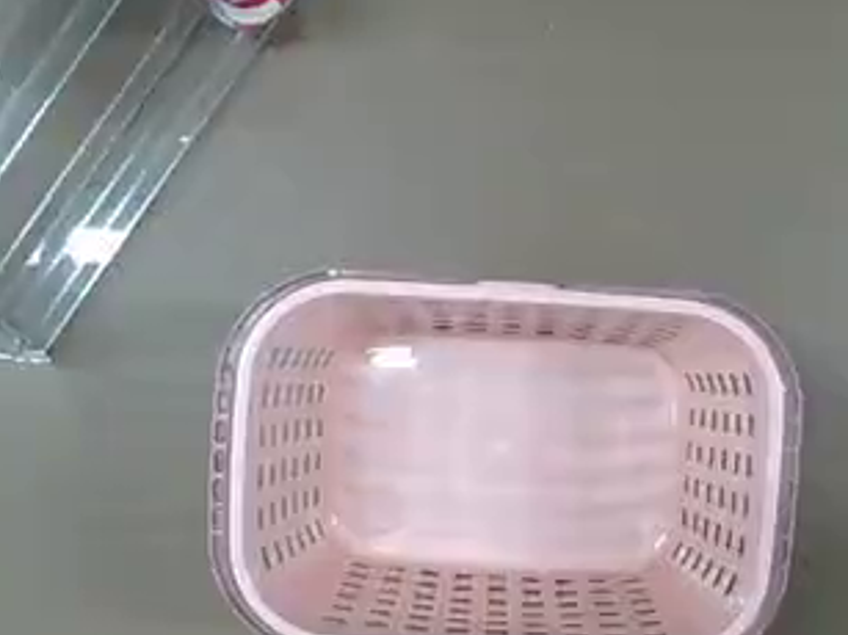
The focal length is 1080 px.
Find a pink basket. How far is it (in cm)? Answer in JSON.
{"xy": [498, 473], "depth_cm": 72.2}
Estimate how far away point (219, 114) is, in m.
0.699
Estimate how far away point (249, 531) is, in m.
0.561
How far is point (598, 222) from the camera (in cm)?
71.4
